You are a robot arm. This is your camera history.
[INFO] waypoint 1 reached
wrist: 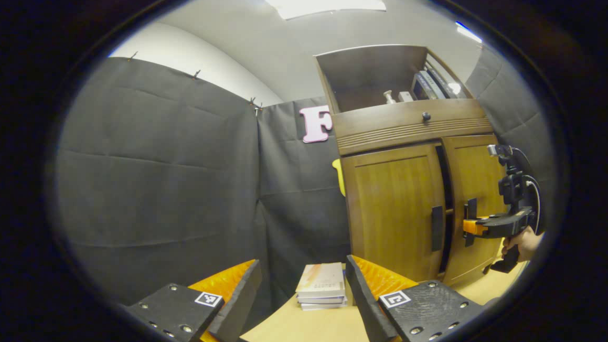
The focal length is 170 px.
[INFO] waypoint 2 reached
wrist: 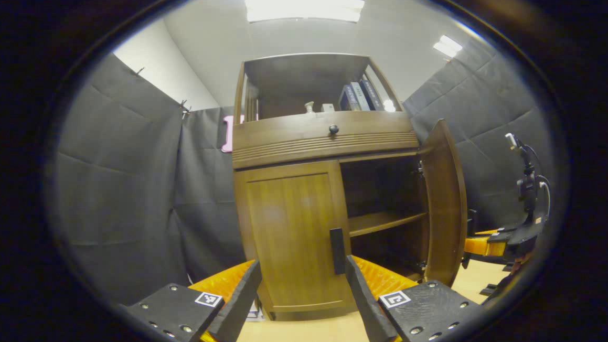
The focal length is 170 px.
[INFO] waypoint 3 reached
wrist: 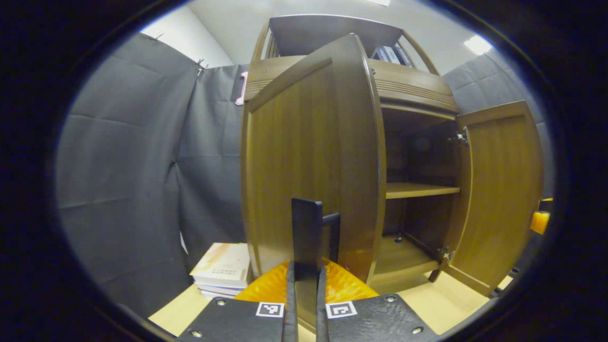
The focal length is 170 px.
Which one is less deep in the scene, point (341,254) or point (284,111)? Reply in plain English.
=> It's point (341,254).
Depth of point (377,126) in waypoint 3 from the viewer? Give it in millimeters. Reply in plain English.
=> Close to 93 millimetres.
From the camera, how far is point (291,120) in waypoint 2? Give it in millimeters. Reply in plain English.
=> Looks like 225 millimetres.
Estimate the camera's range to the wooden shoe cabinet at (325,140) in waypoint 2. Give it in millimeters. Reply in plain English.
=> Close to 220 millimetres.
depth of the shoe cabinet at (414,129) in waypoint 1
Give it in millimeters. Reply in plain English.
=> That's 185 millimetres.
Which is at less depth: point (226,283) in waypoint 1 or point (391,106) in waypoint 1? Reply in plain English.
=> Point (226,283) in waypoint 1, by the look of it.
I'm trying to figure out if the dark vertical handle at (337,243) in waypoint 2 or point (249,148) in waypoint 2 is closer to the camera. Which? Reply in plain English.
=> That would be the dark vertical handle at (337,243) in waypoint 2.
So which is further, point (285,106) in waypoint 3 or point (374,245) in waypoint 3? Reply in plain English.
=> It's point (285,106) in waypoint 3.
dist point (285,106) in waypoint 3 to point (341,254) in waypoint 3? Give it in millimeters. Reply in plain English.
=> Approximately 155 millimetres.
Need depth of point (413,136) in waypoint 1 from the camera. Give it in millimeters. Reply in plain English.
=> Looks like 184 millimetres.
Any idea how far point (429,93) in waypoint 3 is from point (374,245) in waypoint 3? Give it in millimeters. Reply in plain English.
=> Close to 238 millimetres.
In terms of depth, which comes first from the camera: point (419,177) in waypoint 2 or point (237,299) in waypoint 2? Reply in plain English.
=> Point (237,299) in waypoint 2 is closer.
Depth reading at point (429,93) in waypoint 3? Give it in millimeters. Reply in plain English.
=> It's 167 millimetres away.
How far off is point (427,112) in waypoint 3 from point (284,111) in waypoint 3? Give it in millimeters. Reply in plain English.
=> Close to 188 millimetres.
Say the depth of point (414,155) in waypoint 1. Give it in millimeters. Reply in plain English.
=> The depth is 183 millimetres.
